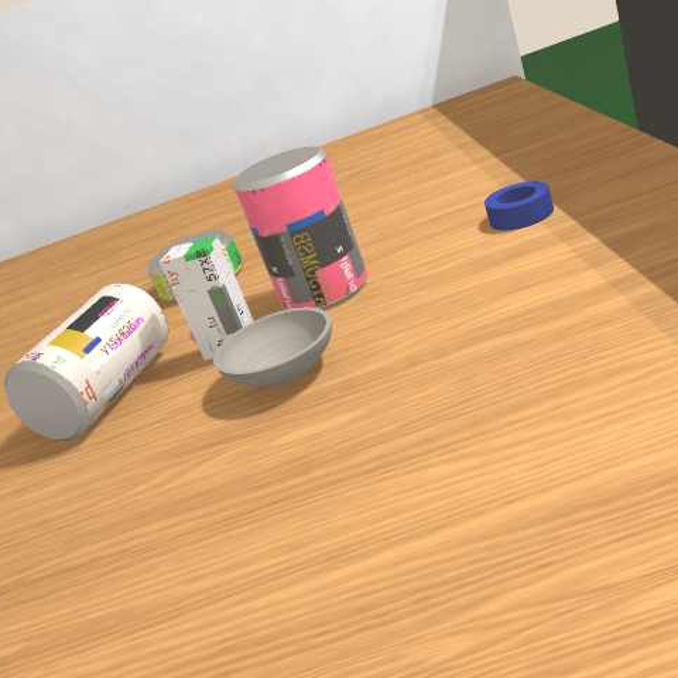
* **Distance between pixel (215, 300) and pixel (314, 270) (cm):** 7.8
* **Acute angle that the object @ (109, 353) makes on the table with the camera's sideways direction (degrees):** 70
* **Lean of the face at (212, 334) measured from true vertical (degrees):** 0
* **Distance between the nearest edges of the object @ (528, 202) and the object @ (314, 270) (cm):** 10.7
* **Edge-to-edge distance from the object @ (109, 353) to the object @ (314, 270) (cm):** 8.7
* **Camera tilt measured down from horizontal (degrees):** 25
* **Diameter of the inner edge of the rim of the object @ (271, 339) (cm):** 7.7
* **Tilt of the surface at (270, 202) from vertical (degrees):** 0
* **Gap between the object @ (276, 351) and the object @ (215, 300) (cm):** 1.7
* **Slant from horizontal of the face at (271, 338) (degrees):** 47
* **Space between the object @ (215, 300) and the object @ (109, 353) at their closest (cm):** 3.2
